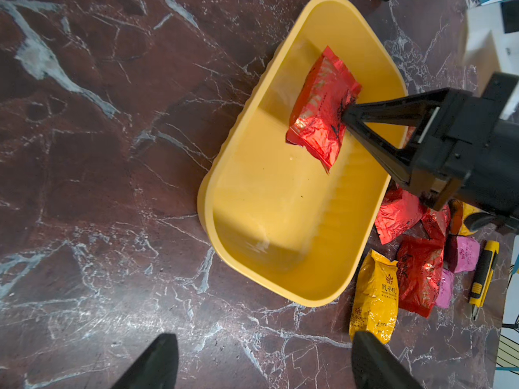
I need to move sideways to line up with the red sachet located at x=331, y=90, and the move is 2.3 inches right.
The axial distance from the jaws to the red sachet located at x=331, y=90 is 7.1 inches.
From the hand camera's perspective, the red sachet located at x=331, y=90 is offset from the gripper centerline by 2.4 inches up.
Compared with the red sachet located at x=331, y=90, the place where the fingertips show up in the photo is lower.
